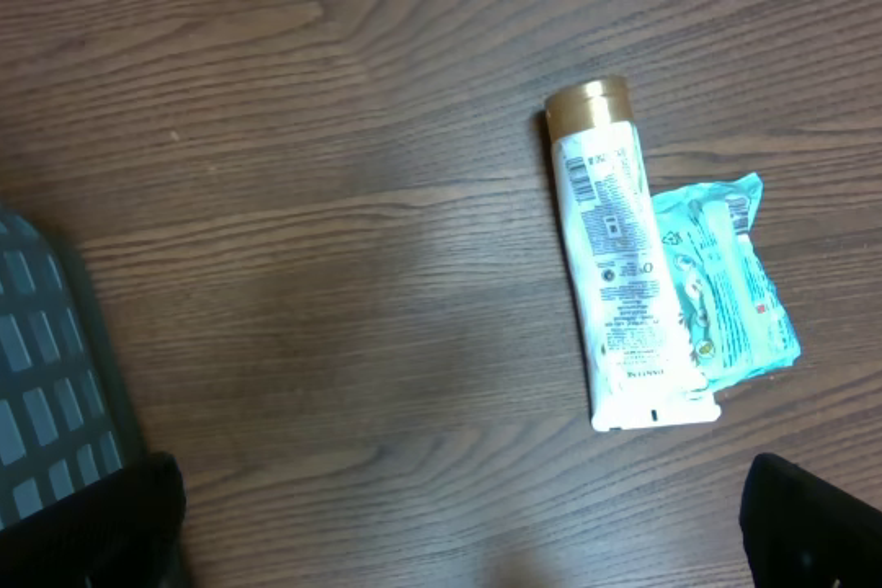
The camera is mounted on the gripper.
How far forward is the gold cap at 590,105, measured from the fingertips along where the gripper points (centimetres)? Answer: 23.9 centimetres or so.
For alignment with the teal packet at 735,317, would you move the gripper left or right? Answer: I'd say right.
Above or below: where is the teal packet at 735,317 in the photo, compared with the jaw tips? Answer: The teal packet at 735,317 appears above the jaw tips in the photo.
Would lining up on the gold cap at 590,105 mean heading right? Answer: yes
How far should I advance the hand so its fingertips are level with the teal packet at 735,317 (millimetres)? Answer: 210 millimetres forward.
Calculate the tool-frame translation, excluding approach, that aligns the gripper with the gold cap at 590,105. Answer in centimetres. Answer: Aligning the claw with the gold cap at 590,105 in the gripper frame takes 7.6 centimetres right and 3.8 centimetres up.
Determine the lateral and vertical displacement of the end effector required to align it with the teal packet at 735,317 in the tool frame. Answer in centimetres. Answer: The gripper should go 17.1 centimetres right and 8.0 centimetres down.
